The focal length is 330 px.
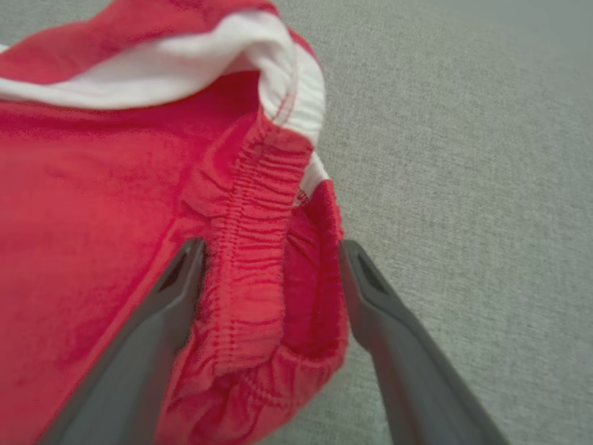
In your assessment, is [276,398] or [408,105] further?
[408,105]

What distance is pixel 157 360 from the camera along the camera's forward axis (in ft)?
0.219

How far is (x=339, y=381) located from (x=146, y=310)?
0.067m

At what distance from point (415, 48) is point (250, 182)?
15.9 centimetres

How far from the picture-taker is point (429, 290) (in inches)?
5.03

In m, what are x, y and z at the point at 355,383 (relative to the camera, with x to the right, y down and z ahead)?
(0.019, 0.052, 0.109)

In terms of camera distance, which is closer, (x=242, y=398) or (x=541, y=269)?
(x=242, y=398)

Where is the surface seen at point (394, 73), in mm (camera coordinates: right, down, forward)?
(52, -79, 182)

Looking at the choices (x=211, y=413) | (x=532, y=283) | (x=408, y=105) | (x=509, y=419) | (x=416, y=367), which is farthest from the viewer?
(x=408, y=105)

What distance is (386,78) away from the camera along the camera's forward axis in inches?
7.02

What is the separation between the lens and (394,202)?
0.142 m

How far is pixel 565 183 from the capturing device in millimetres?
169

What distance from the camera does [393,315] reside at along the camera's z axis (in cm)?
7.9

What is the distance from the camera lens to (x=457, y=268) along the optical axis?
0.134 metres

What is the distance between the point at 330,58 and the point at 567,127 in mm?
133

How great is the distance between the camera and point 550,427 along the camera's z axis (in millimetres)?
116

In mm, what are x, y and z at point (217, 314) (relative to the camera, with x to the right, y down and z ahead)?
(-21, 25, 87)

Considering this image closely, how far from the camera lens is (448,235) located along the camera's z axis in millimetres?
140

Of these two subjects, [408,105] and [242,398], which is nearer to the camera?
[242,398]

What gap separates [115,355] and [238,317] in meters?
0.034

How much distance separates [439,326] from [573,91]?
186 mm

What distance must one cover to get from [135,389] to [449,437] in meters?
0.056

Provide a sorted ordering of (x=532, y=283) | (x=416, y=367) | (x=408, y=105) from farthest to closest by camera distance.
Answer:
(x=408, y=105), (x=532, y=283), (x=416, y=367)
